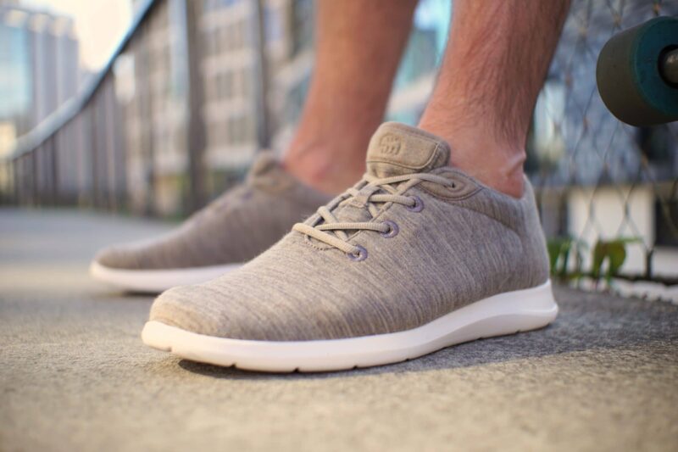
The span of the wool knit sneaker upper located at <373, 272> along its longest direction is 27 cm.
The actual distance between the white rubber sole located at <365, 348> and the wool knit sneaker upper located at <373, 272> is close to 5 cm.
